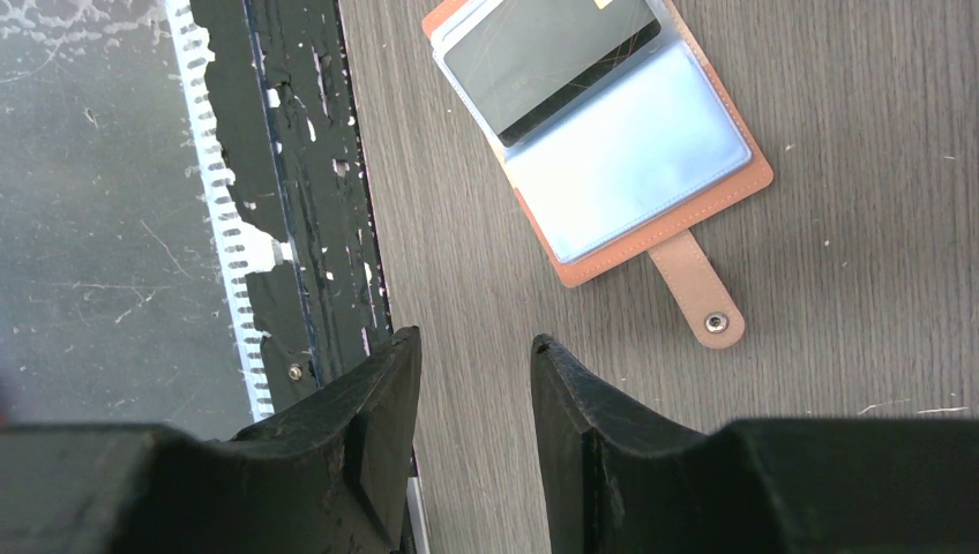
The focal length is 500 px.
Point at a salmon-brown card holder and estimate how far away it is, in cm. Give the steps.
Pixel: (592, 92)
Endpoints: (524, 209), (728, 93)
Apparent size = √((728 − 524)² + (209 − 93)²) = 235 px
Real size ≈ 10.2 cm
Depth = focal length × real size / apparent size = 500 × 10.2 / 235 = 21.7 cm
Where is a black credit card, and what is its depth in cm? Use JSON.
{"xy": [545, 45], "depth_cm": 22.5}
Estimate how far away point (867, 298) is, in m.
0.214
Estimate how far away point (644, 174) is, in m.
0.226
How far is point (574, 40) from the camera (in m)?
0.221
